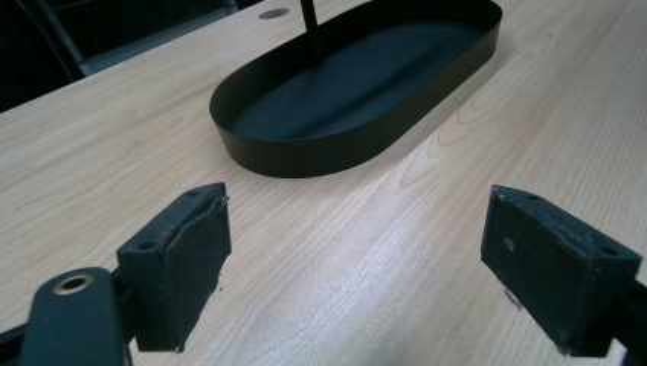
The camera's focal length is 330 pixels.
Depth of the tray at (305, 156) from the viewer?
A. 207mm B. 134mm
A.
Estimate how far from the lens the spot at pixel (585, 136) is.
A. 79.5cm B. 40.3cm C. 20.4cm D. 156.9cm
C.
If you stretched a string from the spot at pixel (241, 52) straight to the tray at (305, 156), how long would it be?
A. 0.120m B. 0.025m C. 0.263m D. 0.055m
C.
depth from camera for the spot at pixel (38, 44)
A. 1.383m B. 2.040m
A.
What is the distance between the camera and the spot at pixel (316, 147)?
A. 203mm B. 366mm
A.
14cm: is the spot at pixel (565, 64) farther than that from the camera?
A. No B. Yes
B.
